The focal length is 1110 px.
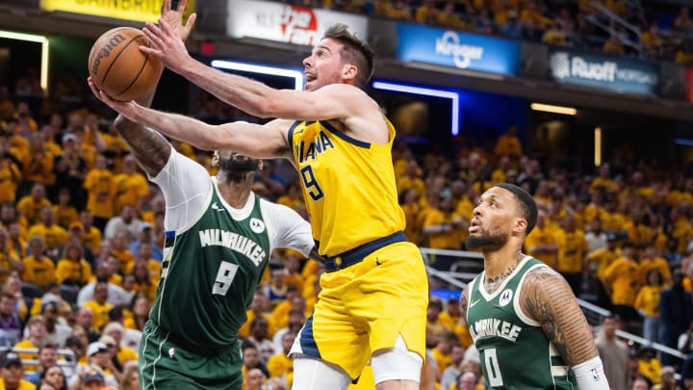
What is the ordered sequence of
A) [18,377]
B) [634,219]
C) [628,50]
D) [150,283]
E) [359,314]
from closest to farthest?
1. [359,314]
2. [18,377]
3. [150,283]
4. [634,219]
5. [628,50]

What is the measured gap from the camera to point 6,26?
20609 millimetres

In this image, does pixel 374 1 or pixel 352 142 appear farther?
pixel 374 1

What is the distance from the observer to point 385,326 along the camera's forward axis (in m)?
5.20

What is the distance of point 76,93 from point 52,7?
2812 millimetres

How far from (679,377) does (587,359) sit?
395 inches

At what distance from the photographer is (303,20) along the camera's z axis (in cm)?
2080

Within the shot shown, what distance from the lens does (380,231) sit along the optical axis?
5367 mm

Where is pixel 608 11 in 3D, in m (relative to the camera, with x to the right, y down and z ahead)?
(6.41, -4.49, 27.22)

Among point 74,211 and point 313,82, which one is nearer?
point 313,82

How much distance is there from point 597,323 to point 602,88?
985 centimetres

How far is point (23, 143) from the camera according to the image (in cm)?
1556

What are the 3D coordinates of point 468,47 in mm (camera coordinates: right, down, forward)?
(2526, -3055, 23109)

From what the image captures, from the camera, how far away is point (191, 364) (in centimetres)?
656

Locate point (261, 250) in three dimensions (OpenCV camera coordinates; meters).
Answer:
(-0.52, 0.34, 6.84)

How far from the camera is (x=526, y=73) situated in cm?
2391

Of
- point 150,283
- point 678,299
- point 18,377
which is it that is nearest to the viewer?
point 18,377

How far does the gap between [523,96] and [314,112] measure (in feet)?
71.9

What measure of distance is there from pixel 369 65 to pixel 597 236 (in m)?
13.3

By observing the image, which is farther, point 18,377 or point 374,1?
point 374,1

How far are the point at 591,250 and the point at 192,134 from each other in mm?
13807

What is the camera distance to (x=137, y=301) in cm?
1189

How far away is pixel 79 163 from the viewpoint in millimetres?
15578
